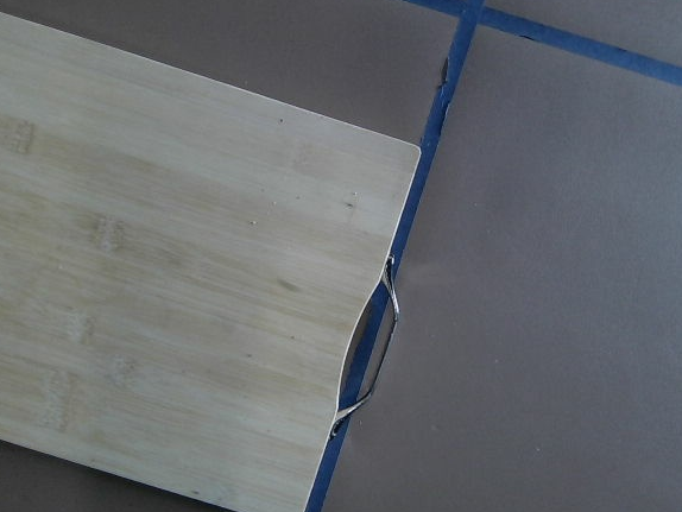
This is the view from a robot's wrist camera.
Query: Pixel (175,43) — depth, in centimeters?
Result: 32.3 centimeters
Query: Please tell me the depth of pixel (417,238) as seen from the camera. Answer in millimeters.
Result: 335 millimeters
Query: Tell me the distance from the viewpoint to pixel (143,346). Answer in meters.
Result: 0.330 meters
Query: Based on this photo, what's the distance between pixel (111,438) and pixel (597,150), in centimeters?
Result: 34.3 centimeters
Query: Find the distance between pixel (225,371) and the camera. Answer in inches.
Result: 13.1 inches
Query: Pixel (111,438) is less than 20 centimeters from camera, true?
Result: No
